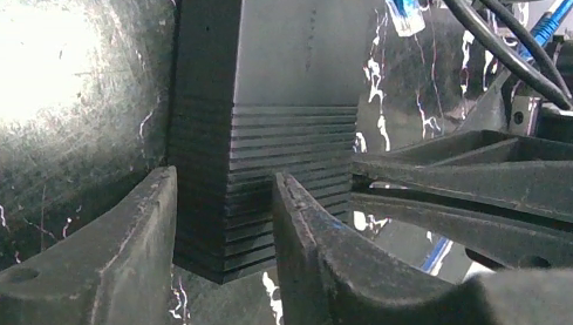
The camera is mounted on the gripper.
### Determine whether the spot at pixel <154, 277> is positioned at a distance of less than 5.9 in from the camera.
yes

### Determine whether the spot at pixel <227, 136> is positioned at a distance of less than 11 in from the camera.
yes

### Determine whether the spot at pixel <130, 81> is positioned at a distance of less than 2 in from the camera.
no

### Determine whether the spot at pixel <95, 19> is positioned at a distance of less than 3 in from the camera.
no

### Determine whether the spot at pixel <430, 108> is positioned at a distance of less than 20 in from the camera.
yes

### Determine whether the spot at pixel <256, 38> is positioned at a distance of less than 2 in from the camera.
no

